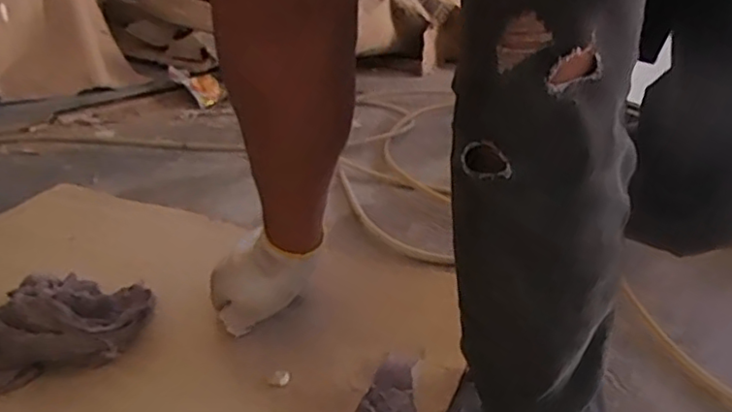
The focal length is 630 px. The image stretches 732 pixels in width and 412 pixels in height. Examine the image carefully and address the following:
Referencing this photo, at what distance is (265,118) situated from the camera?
48.1cm

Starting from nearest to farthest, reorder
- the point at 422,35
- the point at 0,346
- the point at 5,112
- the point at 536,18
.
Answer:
the point at 536,18, the point at 0,346, the point at 5,112, the point at 422,35

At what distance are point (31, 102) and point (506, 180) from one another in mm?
1193

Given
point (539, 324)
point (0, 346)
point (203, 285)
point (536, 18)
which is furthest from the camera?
point (203, 285)

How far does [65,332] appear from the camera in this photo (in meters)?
0.568

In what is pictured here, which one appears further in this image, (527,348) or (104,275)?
(104,275)

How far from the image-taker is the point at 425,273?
95.3 centimetres

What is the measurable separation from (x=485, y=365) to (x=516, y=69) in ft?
0.712

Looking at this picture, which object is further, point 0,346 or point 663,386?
point 663,386

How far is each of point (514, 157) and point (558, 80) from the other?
4.9cm

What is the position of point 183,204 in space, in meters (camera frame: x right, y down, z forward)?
(-0.297, -0.001, 1.106)

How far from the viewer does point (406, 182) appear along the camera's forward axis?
1.147 meters

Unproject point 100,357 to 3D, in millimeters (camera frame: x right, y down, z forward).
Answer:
(-230, 134, 585)

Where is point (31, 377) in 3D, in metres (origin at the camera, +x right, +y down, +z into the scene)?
(-0.281, 0.148, 0.575)

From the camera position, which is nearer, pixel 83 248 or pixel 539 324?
pixel 539 324

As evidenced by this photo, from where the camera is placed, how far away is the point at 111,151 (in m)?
1.231

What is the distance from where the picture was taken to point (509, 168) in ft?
1.163

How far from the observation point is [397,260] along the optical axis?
0.959m

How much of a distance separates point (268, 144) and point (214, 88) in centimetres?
101.4

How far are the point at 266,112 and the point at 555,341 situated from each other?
0.269m

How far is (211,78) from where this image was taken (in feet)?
4.776

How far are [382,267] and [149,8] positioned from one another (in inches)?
39.52

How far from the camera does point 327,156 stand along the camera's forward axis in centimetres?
52.5
